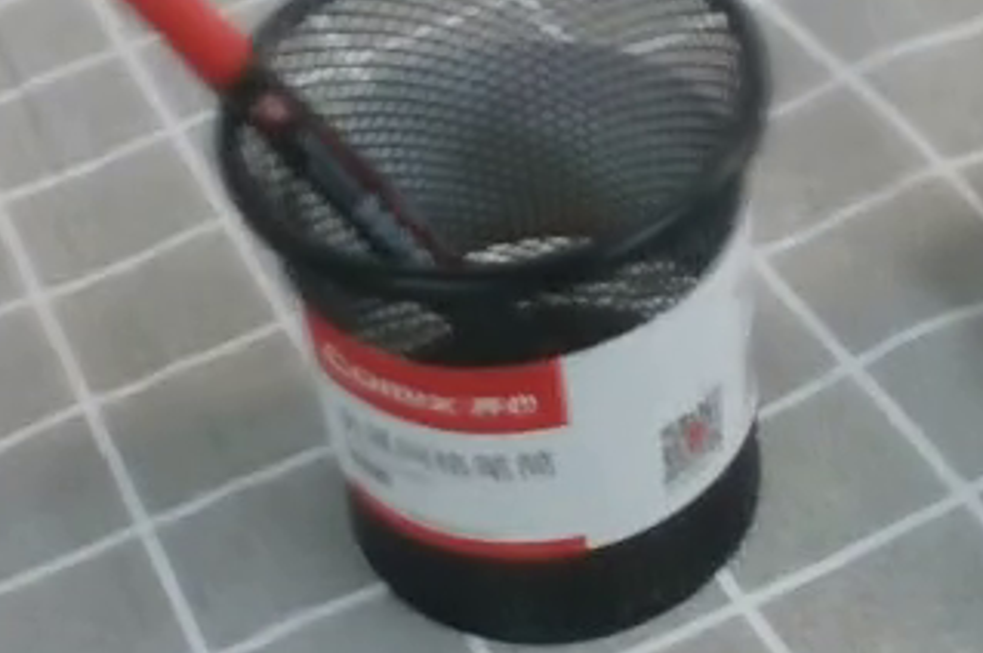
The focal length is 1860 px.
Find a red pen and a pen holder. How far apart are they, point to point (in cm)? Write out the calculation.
Red pen: at (195, 26), depth ~ 29.2 cm
Pen holder: at (509, 294), depth ~ 28.5 cm
Gap across the image ~ 6.5 cm
Depth gap = 29.2 - 28.5 = 0.7 cm
Straight-line distance = sqrt(gap across the image**2 + depth gap**2) = sqrt(6.5**2 + 0.7**2) = 6.5 cm
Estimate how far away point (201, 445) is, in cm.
40.1
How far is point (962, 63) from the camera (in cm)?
43.7
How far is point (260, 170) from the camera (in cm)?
30.0
